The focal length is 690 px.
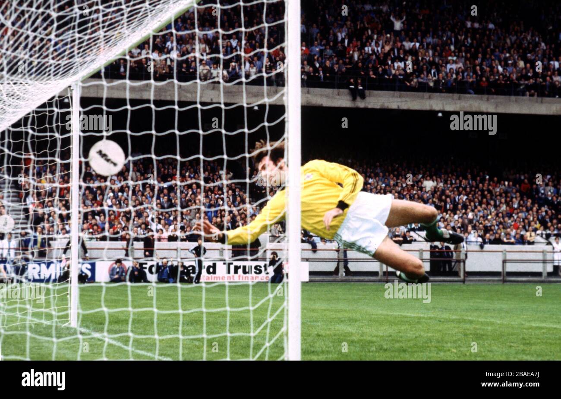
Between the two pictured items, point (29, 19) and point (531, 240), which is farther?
point (531, 240)

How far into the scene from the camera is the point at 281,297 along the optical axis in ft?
40.2

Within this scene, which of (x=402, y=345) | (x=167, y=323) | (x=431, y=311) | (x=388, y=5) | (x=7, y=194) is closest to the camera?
(x=402, y=345)

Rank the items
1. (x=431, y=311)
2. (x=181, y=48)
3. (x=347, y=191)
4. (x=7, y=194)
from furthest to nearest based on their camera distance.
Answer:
(x=181, y=48)
(x=7, y=194)
(x=431, y=311)
(x=347, y=191)

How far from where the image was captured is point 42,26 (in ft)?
21.6

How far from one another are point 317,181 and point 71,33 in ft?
10.3

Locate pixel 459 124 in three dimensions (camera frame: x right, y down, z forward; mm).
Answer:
(5782, -2428, 22156)

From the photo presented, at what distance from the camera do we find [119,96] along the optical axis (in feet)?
62.3

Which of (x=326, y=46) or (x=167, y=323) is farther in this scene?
(x=326, y=46)

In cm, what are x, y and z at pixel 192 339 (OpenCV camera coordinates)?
(-93, 148, 726)

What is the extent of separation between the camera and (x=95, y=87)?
18.5 m

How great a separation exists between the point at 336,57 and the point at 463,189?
568 cm

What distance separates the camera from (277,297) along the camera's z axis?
1222 centimetres

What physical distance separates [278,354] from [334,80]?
1531 centimetres

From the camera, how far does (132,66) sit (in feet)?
62.6

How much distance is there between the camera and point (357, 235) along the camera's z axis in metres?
6.39

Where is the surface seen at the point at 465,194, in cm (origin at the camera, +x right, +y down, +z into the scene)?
(566, -15, 2105)

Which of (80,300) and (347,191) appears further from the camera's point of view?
(80,300)

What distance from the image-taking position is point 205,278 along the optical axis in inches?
594

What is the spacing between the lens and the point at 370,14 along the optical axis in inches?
910

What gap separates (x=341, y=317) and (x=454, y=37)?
16.1 meters

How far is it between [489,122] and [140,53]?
11.4 m
